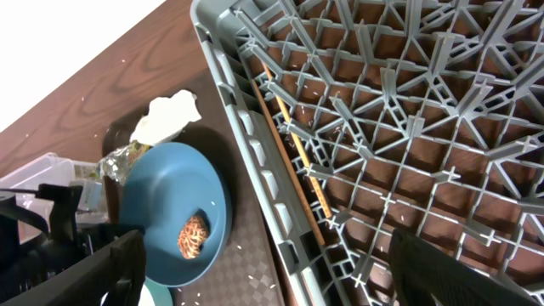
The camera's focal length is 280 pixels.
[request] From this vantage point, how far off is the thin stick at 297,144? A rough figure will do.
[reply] Somewhere near 35 cm.
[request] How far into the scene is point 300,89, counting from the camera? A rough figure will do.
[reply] It's 37 cm away.
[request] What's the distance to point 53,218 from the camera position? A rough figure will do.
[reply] Looks like 34 cm.
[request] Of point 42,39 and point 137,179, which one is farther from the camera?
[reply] Point 42,39 is the more distant one.
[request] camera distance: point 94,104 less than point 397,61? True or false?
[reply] False
